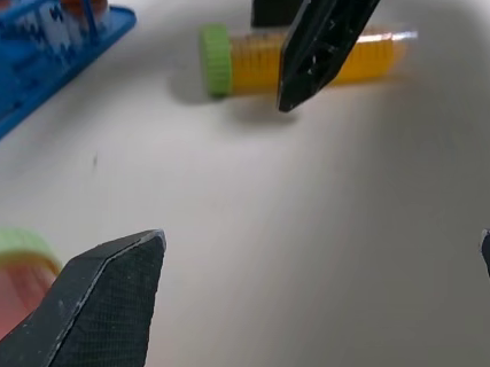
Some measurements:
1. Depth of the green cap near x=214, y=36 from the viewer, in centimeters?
22 cm.
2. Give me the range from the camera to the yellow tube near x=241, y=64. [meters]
0.22 m.
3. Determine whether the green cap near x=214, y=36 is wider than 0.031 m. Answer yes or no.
No.
